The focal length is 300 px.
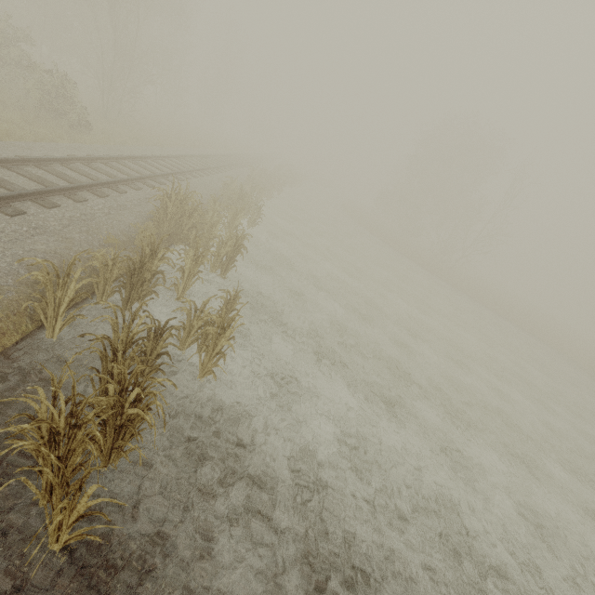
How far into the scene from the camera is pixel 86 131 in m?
15.0

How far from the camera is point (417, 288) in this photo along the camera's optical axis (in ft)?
79.2

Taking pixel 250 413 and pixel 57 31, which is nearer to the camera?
pixel 250 413

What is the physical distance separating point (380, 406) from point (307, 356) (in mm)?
2502

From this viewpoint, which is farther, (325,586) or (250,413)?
(250,413)

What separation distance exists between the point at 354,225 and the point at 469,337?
815 inches

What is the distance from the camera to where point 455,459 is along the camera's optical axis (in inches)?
317

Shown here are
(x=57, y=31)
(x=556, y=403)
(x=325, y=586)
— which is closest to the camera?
(x=325, y=586)

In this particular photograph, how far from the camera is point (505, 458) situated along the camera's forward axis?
30.4 ft

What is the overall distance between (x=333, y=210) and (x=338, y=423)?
34.9 m

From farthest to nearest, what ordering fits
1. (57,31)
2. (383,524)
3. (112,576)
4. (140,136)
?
(57,31), (140,136), (383,524), (112,576)

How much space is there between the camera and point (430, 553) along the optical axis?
5418 mm

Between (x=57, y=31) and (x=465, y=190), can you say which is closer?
(x=57, y=31)

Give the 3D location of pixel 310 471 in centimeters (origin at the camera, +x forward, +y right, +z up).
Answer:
(562, 24, -330)

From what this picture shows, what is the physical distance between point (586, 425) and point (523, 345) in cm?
1034

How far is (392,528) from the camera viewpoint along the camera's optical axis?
5477 mm

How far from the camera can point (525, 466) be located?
946cm

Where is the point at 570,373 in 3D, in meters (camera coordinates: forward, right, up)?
(23.75, 21.78, -6.05)

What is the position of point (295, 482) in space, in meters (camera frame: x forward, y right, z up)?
(5.31, -0.04, -3.30)

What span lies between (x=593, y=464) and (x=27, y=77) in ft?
102

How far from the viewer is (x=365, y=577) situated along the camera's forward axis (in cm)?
457

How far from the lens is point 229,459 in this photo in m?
5.07
